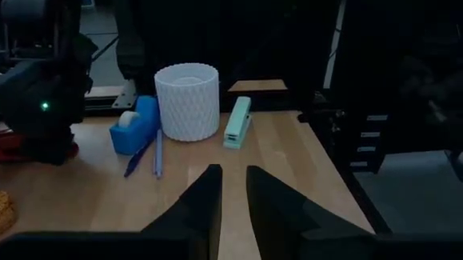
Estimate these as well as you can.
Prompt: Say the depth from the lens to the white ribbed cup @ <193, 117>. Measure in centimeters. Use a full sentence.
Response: From the viewpoint of this photo, the white ribbed cup @ <193, 117> is 47.6 cm away.

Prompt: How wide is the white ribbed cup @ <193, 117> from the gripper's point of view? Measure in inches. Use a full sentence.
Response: For the white ribbed cup @ <193, 117>, the width is 4.4 in.

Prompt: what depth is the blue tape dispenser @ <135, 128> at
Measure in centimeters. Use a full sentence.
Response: The distance from the camera to the blue tape dispenser @ <135, 128> is 47.0 cm.

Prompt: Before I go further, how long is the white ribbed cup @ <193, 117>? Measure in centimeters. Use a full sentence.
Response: The estimate for the length of the white ribbed cup @ <193, 117> is 15.7 cm.

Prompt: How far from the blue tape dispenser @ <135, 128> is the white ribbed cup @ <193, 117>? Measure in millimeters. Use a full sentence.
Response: distance from the white ribbed cup @ <193, 117> to the blue tape dispenser @ <135, 128> is roughly 108 mm

